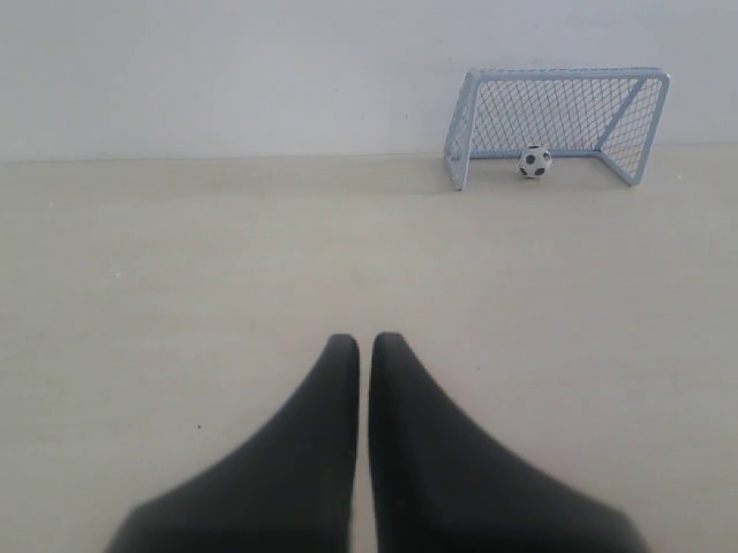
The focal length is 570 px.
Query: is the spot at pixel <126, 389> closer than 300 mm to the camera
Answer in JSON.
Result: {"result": false}
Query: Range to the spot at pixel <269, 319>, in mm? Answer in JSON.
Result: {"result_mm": 440}
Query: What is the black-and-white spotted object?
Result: It is a small soccer ball.
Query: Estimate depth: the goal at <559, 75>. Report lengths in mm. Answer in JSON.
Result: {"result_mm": 611}
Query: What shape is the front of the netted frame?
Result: The front of the netted frame is rectangular.
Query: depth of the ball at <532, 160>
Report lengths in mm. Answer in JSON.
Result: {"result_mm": 635}
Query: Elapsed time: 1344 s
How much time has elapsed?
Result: 1344 seconds have elapsed.
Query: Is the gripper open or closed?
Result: Almost fully closed
